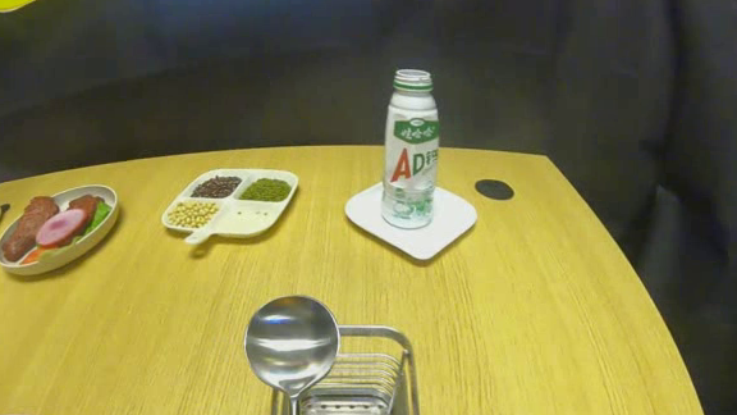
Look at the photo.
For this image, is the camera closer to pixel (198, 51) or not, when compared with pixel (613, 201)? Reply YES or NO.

YES

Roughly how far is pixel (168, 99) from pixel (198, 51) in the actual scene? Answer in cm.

Best guess: 11.9 cm.

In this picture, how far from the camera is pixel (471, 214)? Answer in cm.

52.6 cm or so.

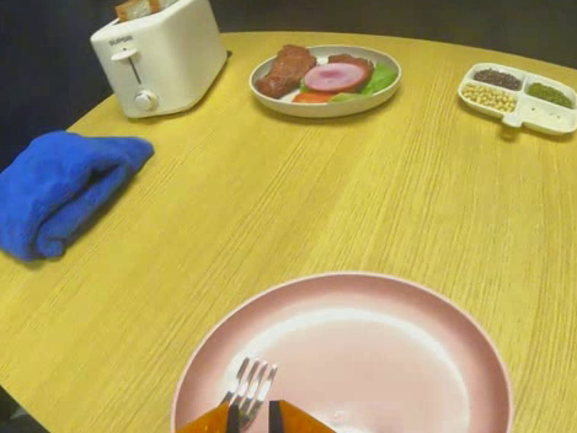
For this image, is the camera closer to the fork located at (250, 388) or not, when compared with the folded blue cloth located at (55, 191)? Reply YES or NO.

YES

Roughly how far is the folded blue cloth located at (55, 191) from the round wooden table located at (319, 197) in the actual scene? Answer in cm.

Best guess: 25.3 cm.

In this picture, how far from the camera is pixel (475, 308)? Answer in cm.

25.9 cm or so.

